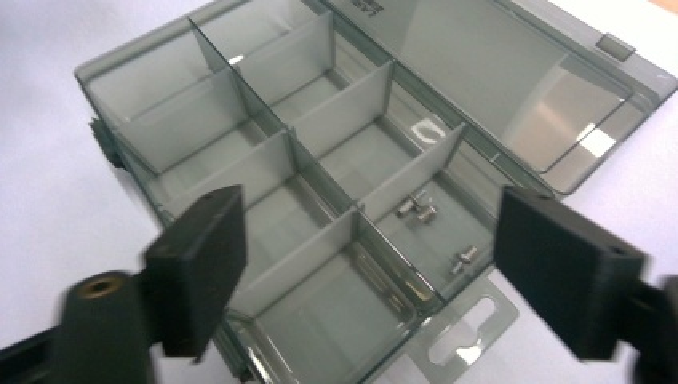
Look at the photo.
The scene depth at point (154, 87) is 218 millimetres.
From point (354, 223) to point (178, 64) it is 167 millimetres.
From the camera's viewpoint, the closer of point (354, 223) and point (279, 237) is point (354, 223).
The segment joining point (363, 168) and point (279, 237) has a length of 59 millimetres.
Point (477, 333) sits 124 millimetres from the camera.
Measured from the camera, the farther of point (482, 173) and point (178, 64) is point (178, 64).
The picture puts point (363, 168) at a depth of 191 millimetres.
